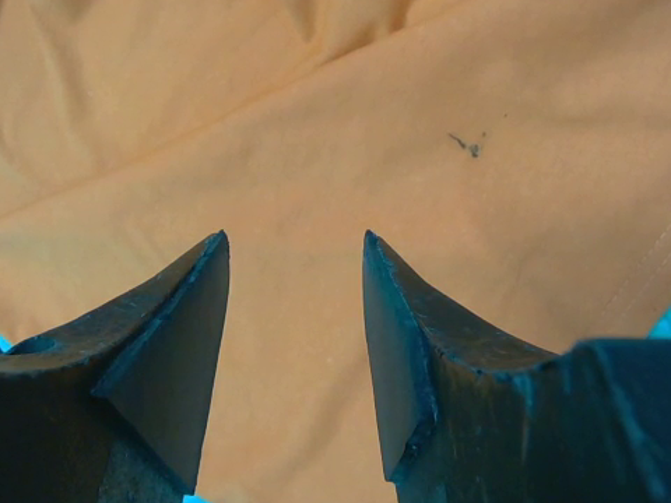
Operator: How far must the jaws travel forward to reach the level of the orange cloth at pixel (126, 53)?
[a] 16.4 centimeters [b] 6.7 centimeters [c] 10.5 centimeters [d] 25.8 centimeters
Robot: [a]
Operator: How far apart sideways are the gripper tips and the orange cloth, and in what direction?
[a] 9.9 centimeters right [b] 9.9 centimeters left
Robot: [b]
